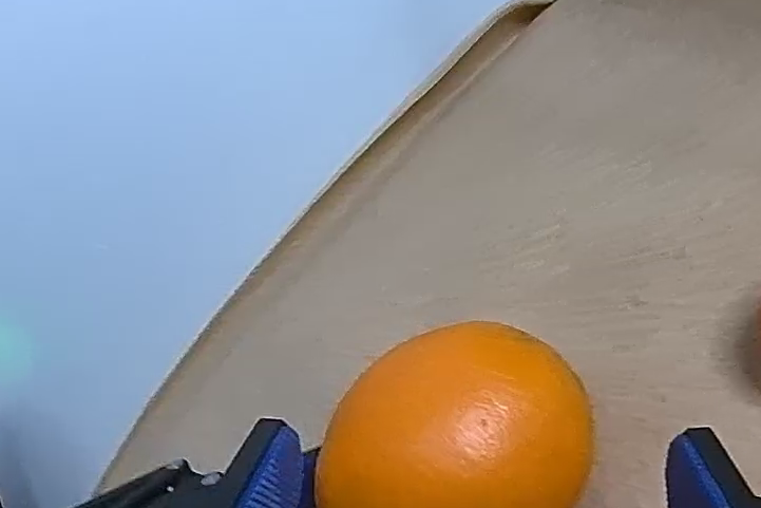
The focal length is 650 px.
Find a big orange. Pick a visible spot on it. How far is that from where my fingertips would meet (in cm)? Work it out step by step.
Where the fingertips would meet: at (482, 448), depth: about 12.9 cm
Big orange: at (452, 469), depth: about 13.3 cm
Forward = object depth - fingertip depth = 13.3 - 12.9 = 0.4 cm
Right of the fingertips: about -0.6 cm
Down from the fingertips: about 0.6 cm
Distance = sqrt(forward^2 + right^2 + down^2) = sqrt(0.4^2 + (-0.6)^2 + 0.6^2) = 0.9 cm
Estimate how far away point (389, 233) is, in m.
0.255
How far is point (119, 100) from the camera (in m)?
0.215
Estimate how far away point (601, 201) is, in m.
0.208
